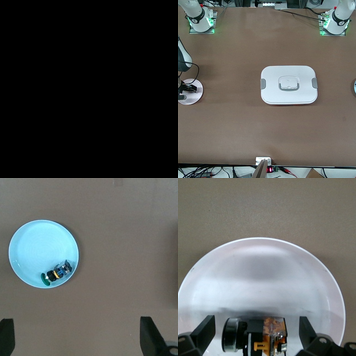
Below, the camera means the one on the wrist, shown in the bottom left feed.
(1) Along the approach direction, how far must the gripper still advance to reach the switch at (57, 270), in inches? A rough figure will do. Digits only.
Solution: 15
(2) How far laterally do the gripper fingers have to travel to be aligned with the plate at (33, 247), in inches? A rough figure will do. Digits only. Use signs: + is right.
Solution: -6
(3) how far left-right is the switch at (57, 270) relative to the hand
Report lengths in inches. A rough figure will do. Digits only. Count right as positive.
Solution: -3
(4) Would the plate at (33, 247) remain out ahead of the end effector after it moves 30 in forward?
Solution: No
